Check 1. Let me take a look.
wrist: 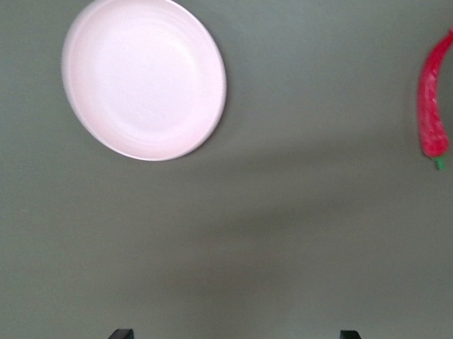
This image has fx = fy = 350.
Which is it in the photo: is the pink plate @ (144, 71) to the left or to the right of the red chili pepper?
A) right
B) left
B) left
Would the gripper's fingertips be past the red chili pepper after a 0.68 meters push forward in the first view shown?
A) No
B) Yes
B) Yes
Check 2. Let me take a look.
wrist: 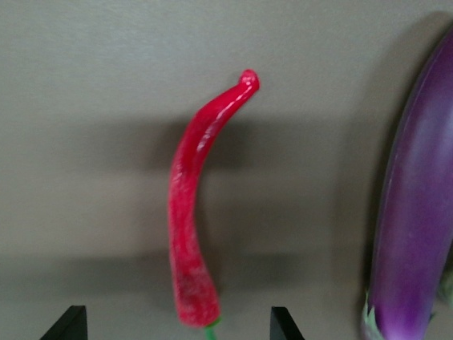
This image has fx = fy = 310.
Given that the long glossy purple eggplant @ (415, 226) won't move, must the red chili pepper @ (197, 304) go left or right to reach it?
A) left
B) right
B) right
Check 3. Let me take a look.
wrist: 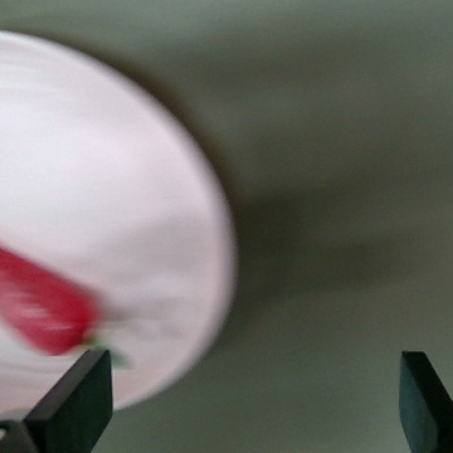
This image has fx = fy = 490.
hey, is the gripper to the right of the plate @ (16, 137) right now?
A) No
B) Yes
B) Yes
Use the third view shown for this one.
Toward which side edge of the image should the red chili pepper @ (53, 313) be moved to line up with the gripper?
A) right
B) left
A) right
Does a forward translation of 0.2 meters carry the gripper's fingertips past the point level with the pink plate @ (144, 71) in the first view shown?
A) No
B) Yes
A) No
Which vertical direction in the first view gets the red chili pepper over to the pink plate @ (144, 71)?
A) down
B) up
B) up
